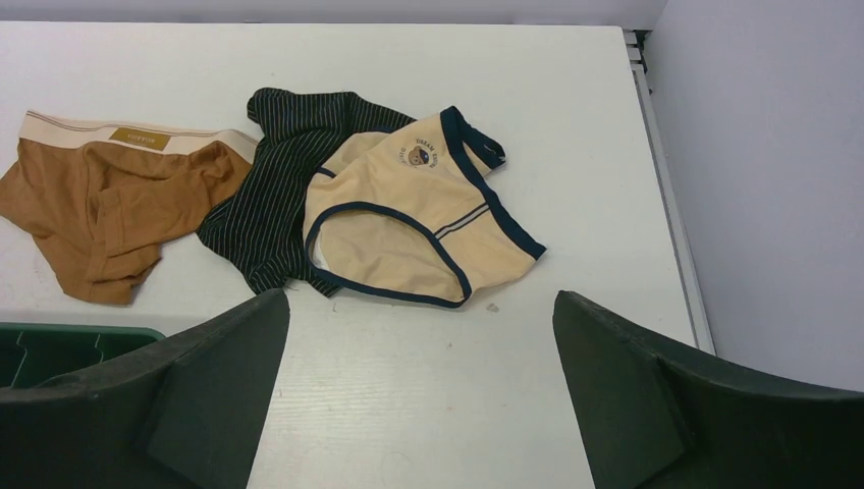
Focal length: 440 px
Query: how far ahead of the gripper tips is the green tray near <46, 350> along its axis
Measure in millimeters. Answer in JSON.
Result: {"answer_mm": 75}
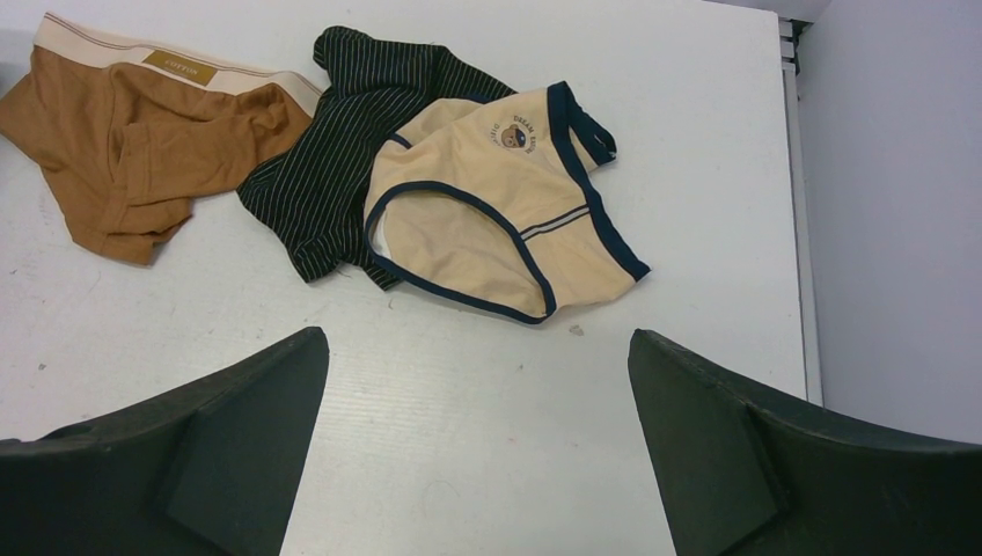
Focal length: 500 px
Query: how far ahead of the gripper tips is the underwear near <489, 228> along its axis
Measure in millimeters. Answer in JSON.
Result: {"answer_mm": 211}
